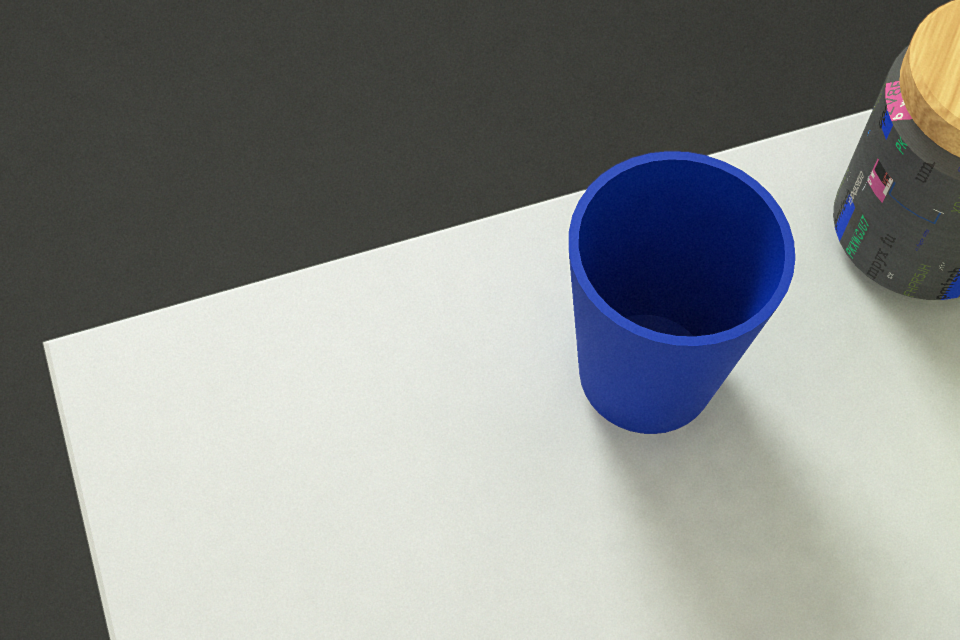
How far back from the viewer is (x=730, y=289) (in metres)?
0.46

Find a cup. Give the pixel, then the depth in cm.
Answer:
[672,279], 47.9 cm

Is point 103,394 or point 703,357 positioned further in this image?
point 103,394

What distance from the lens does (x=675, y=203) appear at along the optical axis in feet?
1.47

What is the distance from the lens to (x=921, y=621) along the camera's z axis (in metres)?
0.45

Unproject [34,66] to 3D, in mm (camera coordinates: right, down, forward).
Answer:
(-443, -252, 1429)

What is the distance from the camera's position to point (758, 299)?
0.44 m

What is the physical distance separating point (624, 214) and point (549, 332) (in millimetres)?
66

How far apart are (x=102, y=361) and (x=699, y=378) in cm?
20.3

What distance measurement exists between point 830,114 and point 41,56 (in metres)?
0.79

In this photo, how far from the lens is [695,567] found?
458 mm

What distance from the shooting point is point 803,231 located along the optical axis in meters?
0.52

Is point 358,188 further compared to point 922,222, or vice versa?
point 358,188

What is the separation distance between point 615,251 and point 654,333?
0.06m

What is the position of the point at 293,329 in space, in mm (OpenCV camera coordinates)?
(-64, 3, 496)

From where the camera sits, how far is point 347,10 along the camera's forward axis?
1.47 meters

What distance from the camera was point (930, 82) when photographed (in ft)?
1.42
